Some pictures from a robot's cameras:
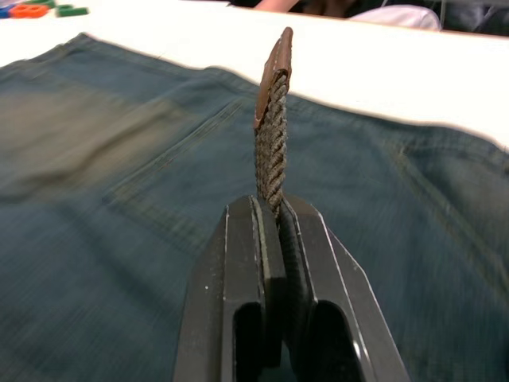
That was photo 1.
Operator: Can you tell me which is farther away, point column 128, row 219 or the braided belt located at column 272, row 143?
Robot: Point column 128, row 219 is the farther one.
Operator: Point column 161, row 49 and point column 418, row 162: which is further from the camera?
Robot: Probably point column 161, row 49.
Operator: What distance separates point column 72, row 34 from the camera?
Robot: It's roughly 421 millimeters from the lens.
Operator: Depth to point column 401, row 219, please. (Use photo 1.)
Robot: Around 182 millimeters.
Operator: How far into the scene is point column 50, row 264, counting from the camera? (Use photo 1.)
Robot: Close to 146 millimeters.
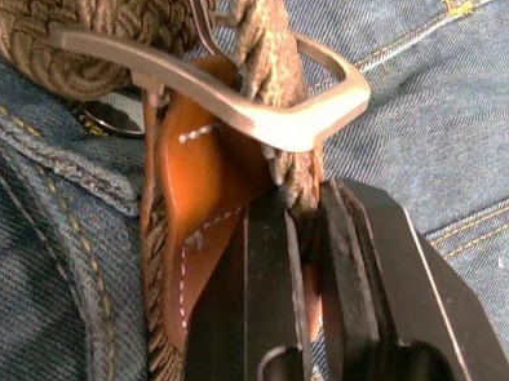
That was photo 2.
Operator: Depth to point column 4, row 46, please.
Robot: Somewhere near 107 millimeters.
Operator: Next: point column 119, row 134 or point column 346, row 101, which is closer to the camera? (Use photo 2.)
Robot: Looks like point column 346, row 101.
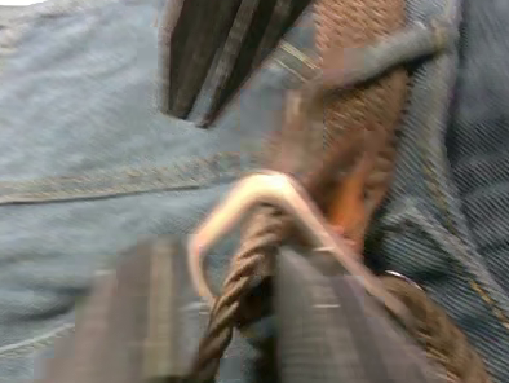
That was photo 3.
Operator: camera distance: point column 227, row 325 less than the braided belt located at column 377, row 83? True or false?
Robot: true
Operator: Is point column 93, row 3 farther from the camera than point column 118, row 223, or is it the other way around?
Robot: Point column 93, row 3.
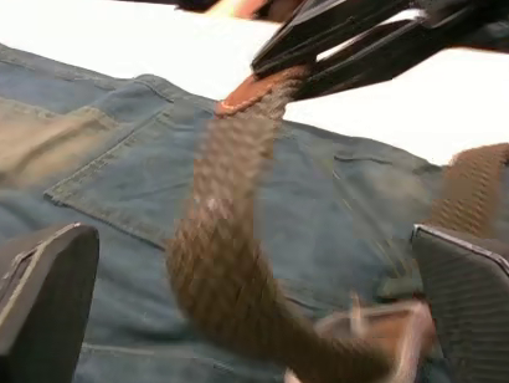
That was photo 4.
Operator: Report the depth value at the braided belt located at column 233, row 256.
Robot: Around 105 millimeters.
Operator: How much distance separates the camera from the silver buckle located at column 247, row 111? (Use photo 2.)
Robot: Roughly 72 millimeters.
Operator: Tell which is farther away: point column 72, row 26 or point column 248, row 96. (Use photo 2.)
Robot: Point column 72, row 26, it's more distant.
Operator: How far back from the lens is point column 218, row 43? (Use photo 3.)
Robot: The depth is 113 millimeters.
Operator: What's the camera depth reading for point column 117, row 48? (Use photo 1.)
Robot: Estimated at 364 millimeters.
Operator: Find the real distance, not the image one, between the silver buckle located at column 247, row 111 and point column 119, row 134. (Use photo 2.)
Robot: About 53 millimeters apart.
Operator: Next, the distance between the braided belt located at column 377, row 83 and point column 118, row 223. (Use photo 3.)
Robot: Just about 101 millimeters.
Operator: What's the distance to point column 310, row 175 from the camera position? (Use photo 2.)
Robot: Approximately 89 millimeters.
